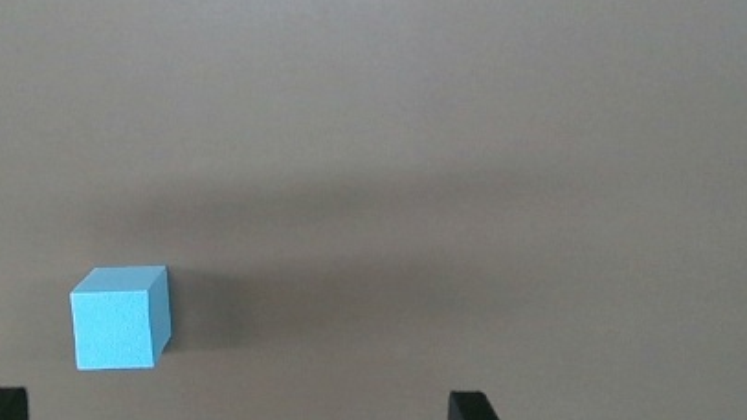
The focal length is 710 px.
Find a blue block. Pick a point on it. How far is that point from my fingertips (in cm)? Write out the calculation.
Where the fingertips would meet: at (241, 405), depth: about 16.4 cm
Blue block: at (120, 303), depth: about 51.9 cm
Forward = object depth - fingertip depth = 51.9 - 16.4 = 35.5 cm
Right of the fingertips: about -11.1 cm
Down from the fingertips: about 6.0 cm
Distance = sqrt(forward^2 + right^2 + down^2) = sqrt(35.5^2 + (-11.1)^2 + 6.0^2) = 37.7 cm
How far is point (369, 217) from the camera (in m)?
0.57
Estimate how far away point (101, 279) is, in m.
0.55
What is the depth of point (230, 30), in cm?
54.9
